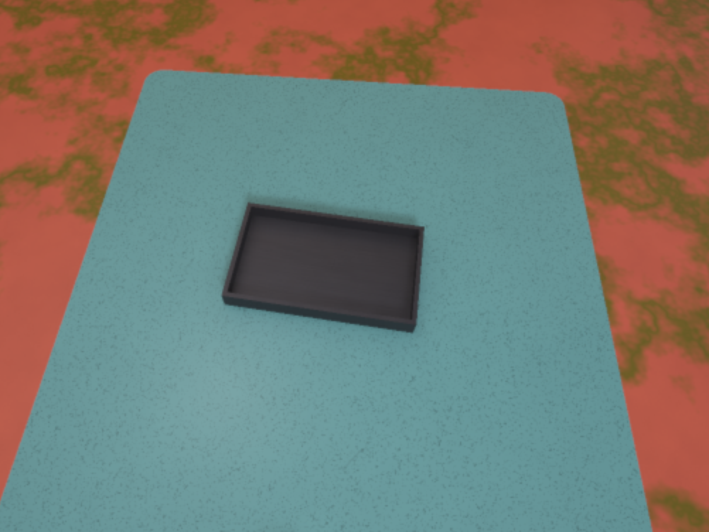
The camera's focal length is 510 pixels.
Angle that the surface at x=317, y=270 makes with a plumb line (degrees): 90
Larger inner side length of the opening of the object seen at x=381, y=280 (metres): 0.11
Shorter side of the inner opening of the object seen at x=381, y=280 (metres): 0.06
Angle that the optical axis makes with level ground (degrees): 60
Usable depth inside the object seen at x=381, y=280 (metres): 0.01
